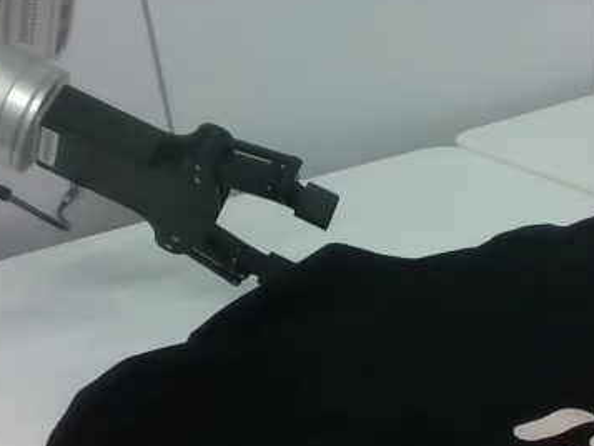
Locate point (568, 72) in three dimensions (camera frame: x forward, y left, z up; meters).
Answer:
(0.912, -0.246, 0.136)

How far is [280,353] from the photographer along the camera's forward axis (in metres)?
0.494

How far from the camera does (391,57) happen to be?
0.854 metres

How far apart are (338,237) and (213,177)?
151 millimetres

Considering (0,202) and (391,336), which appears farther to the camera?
(0,202)

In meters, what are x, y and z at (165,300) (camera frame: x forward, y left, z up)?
(0.605, 0.079, -0.046)

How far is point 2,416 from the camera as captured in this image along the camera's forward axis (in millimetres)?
500

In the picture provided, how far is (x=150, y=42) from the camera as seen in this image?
2.593 feet

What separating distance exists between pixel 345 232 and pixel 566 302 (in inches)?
7.65

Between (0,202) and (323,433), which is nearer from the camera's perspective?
(323,433)

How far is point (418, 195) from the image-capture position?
714mm

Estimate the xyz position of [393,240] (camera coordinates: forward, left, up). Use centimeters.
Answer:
(63.9, -6.1, -1.1)

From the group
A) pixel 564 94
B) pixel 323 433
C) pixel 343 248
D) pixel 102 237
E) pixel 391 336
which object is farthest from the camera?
pixel 564 94

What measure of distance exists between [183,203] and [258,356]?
94 mm

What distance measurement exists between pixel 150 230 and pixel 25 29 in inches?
8.49

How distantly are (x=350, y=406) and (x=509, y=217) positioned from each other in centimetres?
25.0

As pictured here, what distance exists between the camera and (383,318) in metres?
0.519

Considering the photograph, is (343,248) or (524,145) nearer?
(343,248)

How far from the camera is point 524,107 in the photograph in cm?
90.8

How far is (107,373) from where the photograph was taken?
19.78 inches

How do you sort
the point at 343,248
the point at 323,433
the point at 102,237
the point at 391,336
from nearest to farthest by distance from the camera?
the point at 323,433
the point at 391,336
the point at 343,248
the point at 102,237

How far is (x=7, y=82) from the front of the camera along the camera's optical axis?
1.653ft

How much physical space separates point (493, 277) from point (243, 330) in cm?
13.9
